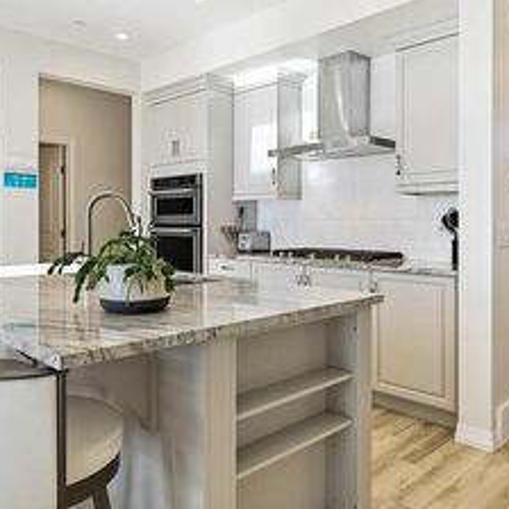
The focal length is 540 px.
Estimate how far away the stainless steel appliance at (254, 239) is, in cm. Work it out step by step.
Edge pixels: (237, 241), (271, 241)
Actual size ~ 31.6 cm
Apparent size = 271 - 237 = 34 px
Distance = focal length * actual size / apparent size = 540 * 31.6 / 34 = 501.9 cm
